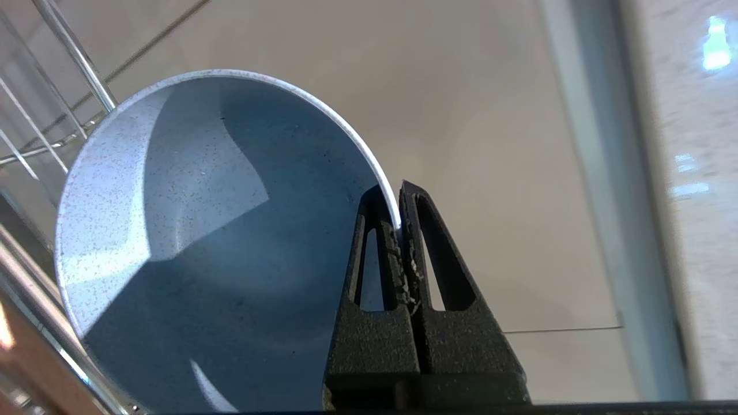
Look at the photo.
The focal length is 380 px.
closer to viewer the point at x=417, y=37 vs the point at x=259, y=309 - The point at x=259, y=309
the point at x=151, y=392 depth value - 0.14 m
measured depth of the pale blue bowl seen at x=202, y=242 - 0.17 m
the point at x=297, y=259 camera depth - 0.17 m
